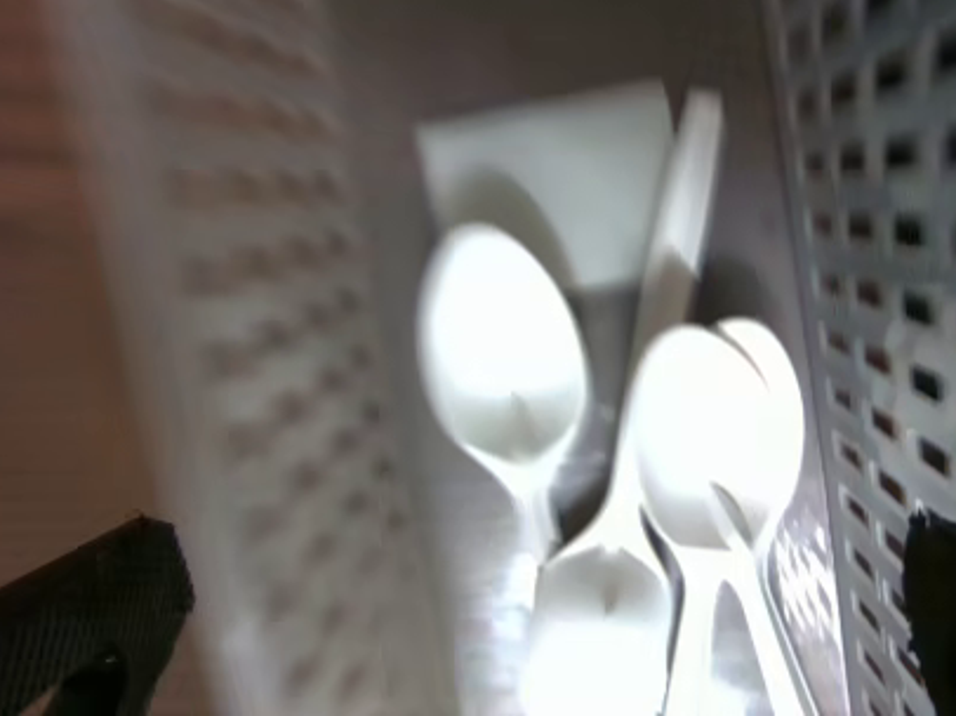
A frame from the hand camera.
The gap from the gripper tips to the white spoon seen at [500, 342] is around 10.0 centimeters.
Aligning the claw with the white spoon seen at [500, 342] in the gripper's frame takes 0.8 centimeters to the left and 2.4 centimeters down.
